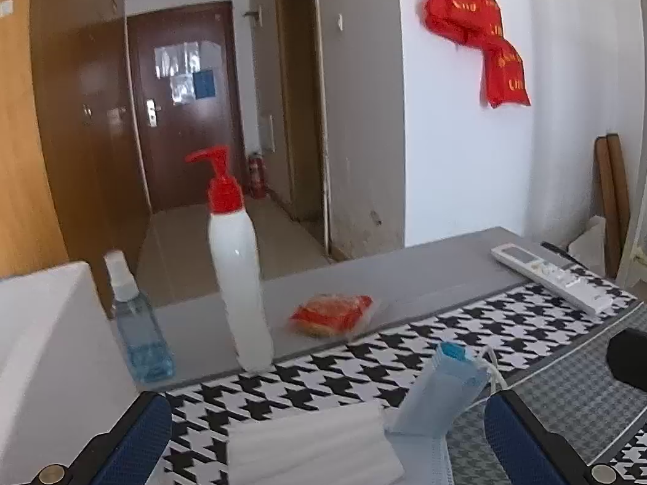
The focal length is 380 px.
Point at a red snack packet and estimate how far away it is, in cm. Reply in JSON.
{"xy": [330, 313], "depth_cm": 38.3}
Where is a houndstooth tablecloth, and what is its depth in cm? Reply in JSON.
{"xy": [604, 328], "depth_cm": 34.9}
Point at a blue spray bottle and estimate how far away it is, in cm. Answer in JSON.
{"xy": [140, 328], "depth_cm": 31.4}
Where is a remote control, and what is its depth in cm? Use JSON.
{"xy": [552, 276], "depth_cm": 42.4}
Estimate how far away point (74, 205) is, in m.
1.250
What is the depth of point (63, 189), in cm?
114.3
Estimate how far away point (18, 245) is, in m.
1.026
